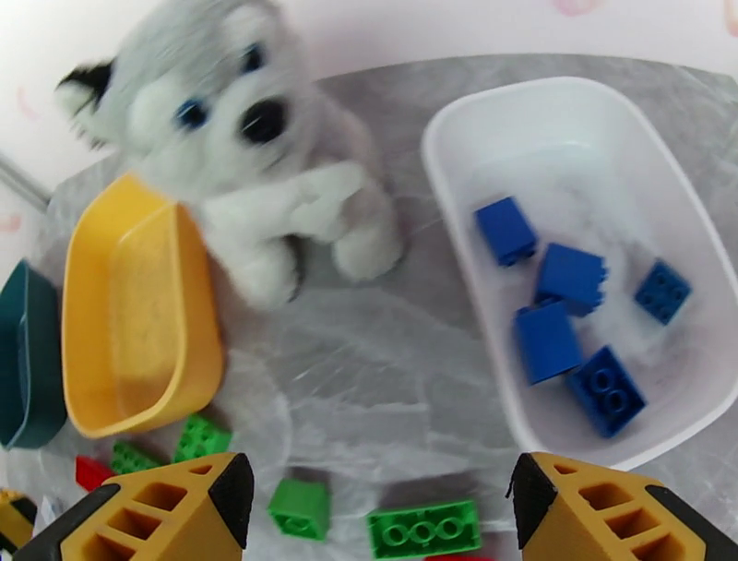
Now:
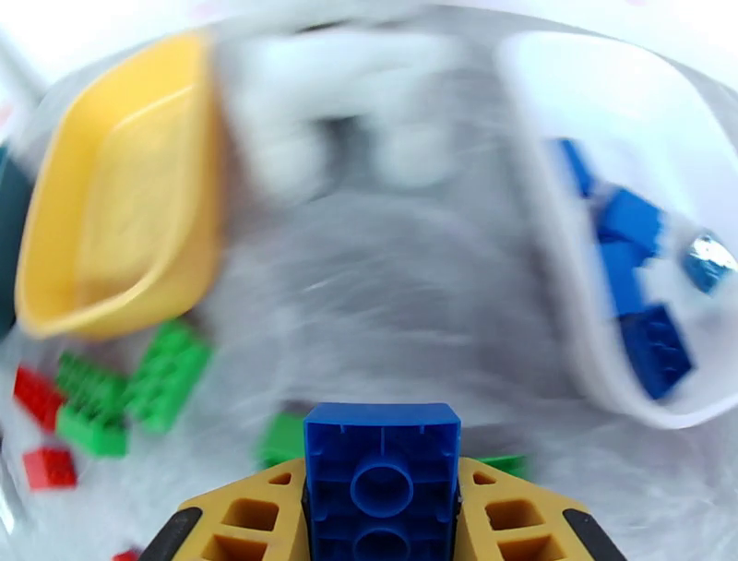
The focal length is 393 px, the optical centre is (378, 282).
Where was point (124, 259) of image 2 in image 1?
[149, 364]
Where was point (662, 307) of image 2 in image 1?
[607, 352]
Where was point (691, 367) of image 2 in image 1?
[643, 404]
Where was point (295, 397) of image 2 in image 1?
[296, 465]
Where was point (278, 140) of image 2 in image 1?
[246, 261]
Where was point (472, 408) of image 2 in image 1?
[433, 462]
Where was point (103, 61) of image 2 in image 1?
[96, 165]
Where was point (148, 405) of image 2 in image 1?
hidden
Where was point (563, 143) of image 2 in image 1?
[500, 206]
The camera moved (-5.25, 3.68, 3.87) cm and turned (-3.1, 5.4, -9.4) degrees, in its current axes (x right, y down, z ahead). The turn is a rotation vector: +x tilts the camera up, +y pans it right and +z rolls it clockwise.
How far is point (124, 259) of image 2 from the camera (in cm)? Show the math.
Match in image 1: (149, 364)
Lens distortion: too large to triangulate
Estimated depth: about 23.8 cm
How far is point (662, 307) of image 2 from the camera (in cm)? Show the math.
Match in image 1: (607, 352)
Lens distortion: too large to triangulate
Estimated depth: about 17.3 cm
